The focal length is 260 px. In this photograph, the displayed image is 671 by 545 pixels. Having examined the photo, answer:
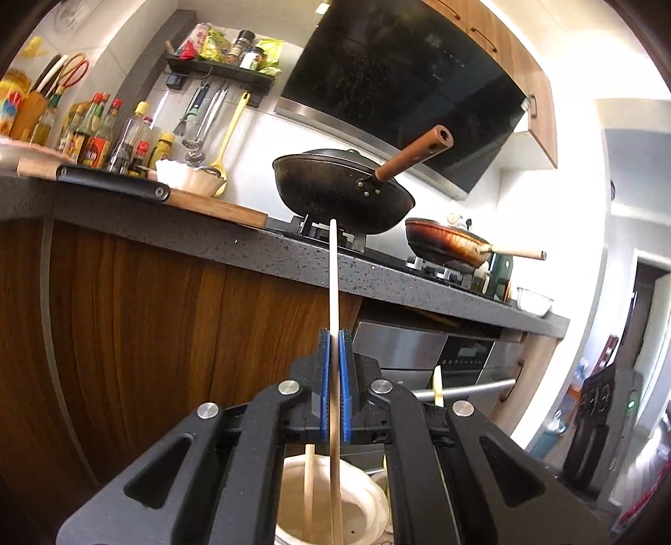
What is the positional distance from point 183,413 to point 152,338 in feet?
0.42

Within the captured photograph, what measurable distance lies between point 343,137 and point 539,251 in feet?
2.41

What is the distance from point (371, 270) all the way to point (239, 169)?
66.0 cm

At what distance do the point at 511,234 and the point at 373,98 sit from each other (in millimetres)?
958

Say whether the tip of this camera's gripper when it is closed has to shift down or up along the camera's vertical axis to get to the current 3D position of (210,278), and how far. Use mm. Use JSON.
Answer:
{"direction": "up", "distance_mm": 30}

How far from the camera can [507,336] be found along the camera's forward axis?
23.54 inches

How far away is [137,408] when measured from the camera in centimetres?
26.7

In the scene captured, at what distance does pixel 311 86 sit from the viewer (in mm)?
668

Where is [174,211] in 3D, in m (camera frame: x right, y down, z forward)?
(-0.165, -0.067, 0.227)

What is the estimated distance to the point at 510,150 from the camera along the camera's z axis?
95.2 centimetres

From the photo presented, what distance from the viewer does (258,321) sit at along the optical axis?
0.31 m

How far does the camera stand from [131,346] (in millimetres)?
255

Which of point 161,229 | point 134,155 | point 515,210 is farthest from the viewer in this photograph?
point 515,210

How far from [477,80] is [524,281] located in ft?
3.00

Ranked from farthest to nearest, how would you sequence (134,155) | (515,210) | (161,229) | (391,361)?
(515,210), (134,155), (391,361), (161,229)

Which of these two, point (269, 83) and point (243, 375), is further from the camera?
point (269, 83)

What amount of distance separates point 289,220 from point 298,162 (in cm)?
36.6

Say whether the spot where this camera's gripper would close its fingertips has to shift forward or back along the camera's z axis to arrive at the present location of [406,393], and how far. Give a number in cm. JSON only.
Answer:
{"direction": "back", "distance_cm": 5.6}

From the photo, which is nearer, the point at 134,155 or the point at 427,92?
the point at 134,155

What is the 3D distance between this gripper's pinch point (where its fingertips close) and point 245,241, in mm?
175

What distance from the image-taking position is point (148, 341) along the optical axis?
0.26 metres

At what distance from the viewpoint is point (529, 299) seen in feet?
2.58

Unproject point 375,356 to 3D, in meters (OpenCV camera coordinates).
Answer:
(0.068, 0.128, 0.389)

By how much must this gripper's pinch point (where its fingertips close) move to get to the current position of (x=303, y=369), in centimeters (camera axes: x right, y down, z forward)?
(-1.0, 0.0, -4.0)

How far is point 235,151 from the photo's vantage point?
2.435 ft

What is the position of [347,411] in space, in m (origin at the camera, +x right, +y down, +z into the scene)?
(0.004, 0.041, 0.069)
